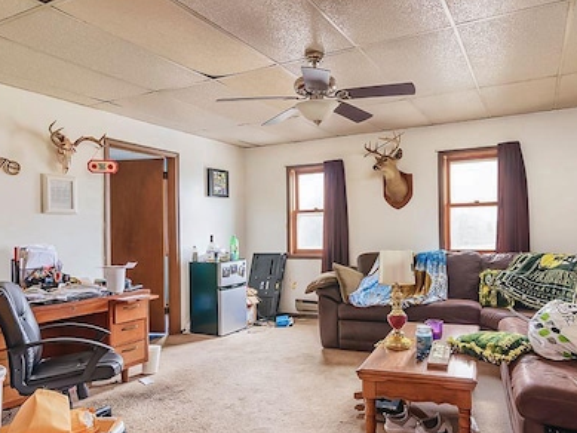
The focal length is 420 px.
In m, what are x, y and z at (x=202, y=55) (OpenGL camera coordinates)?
(-0.59, 1.13, -3.06)

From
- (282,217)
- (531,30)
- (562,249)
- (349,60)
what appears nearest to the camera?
(531,30)

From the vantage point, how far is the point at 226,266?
202 inches

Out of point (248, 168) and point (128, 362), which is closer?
point (128, 362)

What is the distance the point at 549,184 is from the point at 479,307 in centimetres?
166

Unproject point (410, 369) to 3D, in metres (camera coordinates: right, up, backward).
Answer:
(0.69, -0.86, -2.24)

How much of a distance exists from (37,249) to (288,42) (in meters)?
2.64

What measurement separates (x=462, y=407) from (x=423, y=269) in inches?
95.4

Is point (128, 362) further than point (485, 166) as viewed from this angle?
No

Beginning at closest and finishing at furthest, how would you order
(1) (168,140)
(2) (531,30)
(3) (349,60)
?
(2) (531,30), (3) (349,60), (1) (168,140)

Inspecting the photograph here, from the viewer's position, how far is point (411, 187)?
5.12 m

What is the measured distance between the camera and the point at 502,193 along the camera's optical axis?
14.5 ft

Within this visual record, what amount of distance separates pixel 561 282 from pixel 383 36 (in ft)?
9.08

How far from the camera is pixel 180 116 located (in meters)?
4.65

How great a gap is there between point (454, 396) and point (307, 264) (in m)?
3.85

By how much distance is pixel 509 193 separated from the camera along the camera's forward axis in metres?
4.38

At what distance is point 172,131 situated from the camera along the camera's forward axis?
5.24 meters

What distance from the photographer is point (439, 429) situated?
236 centimetres

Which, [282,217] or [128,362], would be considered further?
[282,217]

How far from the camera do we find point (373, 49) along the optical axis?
2.91 meters

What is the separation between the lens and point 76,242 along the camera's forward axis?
13.8 ft

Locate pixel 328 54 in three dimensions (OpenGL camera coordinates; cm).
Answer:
(30, 117, -301)

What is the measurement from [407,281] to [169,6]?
213cm
